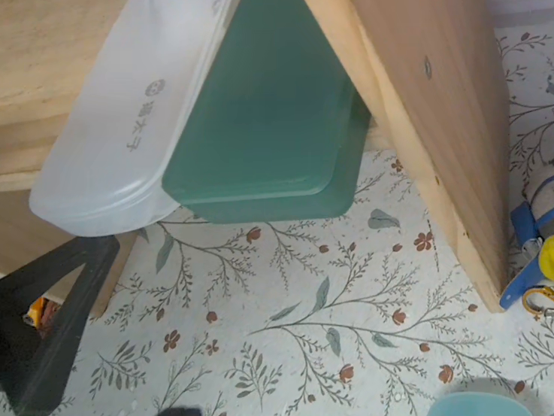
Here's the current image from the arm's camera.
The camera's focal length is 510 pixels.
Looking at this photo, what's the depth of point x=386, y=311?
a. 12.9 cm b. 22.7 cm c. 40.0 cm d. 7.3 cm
c
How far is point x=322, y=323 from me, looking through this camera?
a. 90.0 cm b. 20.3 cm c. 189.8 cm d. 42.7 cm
d
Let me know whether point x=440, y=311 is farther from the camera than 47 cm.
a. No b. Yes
a
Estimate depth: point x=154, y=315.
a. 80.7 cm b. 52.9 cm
b
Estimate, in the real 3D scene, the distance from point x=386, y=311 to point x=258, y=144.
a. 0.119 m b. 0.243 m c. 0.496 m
b
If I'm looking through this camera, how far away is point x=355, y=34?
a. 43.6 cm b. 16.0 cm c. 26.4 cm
b
